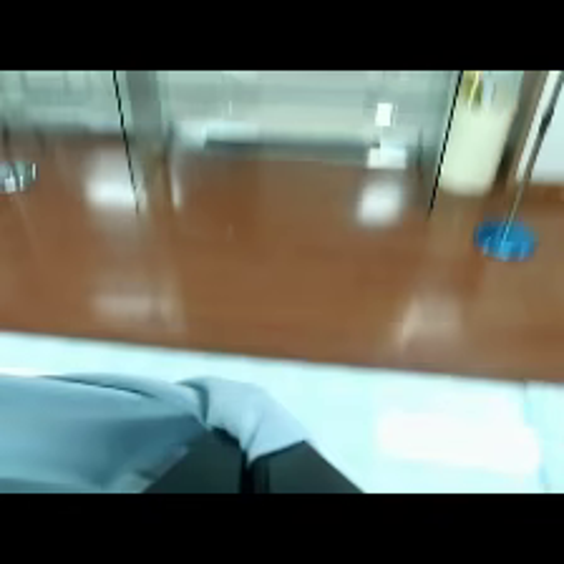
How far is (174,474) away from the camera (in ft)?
0.455
